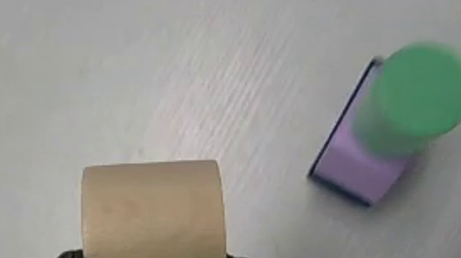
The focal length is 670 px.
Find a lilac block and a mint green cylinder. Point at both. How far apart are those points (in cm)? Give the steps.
Lilac block: pixel (360, 174), depth ≈ 27.0 cm
Mint green cylinder: pixel (417, 98), depth ≈ 20.0 cm
Gap across the image ≈ 2.1 cm
Depth gap = 27.0 − 20.0 = 7.0 cm
Distance = √(gap across the image² + depth gap²) = √(2.1² + 7.0²) = 7.3 cm
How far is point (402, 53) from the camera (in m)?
0.20
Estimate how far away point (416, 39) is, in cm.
32.6
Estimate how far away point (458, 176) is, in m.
0.32
